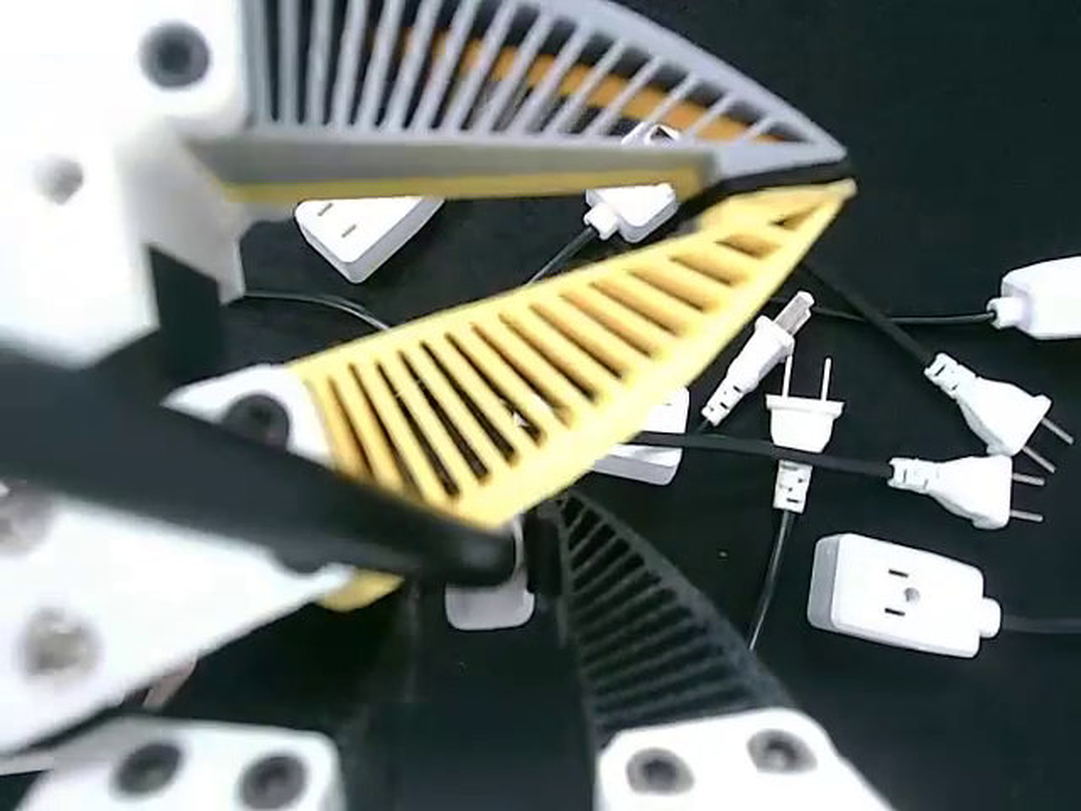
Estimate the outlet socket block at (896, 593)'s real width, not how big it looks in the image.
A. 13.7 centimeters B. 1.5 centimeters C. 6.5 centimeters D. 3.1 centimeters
D
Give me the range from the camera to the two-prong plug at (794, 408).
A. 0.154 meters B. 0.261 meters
B
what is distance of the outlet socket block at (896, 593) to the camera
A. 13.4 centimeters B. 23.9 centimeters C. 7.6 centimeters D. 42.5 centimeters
B
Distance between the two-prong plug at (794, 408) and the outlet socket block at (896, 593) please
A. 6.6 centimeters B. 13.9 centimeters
A
